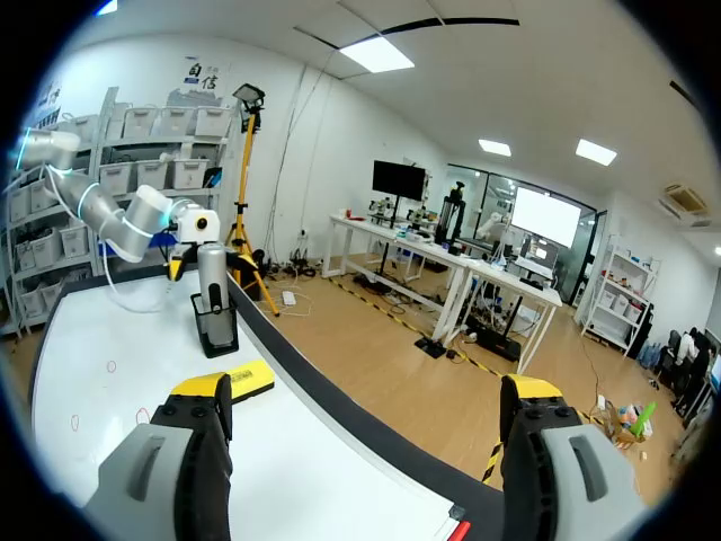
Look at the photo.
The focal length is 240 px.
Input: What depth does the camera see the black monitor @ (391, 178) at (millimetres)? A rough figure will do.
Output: The camera is separated from the black monitor @ (391, 178) by 2427 mm.
